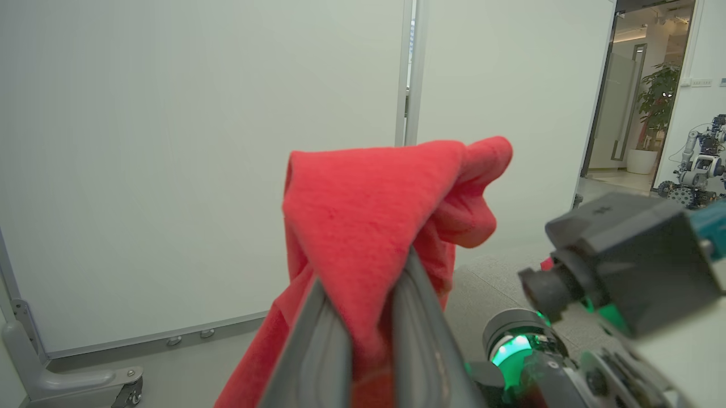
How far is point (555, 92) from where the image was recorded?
1.126 meters

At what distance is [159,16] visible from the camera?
56.5cm

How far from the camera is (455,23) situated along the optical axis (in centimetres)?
86.5

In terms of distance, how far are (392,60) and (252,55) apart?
1.279 feet

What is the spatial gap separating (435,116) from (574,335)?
695 mm

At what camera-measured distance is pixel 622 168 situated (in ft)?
13.776

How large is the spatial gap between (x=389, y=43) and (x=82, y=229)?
0.903 m

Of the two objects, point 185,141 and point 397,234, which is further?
point 185,141

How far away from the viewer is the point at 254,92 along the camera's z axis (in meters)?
0.683

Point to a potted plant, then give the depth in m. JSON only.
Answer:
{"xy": [658, 107], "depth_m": 3.585}

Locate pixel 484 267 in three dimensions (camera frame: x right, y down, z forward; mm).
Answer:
(284, 173, 641)

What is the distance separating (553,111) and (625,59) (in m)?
4.206

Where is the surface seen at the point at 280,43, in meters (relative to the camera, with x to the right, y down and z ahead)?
(-0.203, -0.373, 0.679)

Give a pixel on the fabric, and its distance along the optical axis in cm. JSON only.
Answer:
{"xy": [374, 215], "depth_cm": 7.9}

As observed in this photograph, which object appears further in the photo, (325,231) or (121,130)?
(121,130)

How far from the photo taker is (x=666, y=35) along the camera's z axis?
342.6 centimetres

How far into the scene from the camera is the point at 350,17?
0.734 m

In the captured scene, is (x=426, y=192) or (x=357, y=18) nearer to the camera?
(x=426, y=192)

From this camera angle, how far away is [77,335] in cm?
64.0
